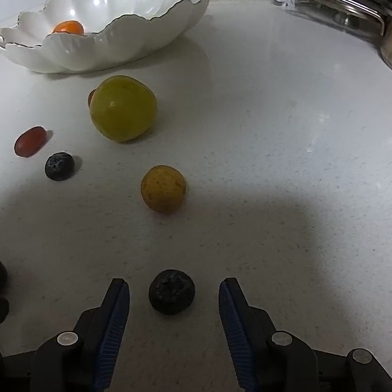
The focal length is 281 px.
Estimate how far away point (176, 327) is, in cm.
12.9
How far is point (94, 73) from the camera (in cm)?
27.9
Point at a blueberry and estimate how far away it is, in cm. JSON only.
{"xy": [171, 291], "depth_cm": 12.7}
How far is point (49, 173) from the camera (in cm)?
18.5
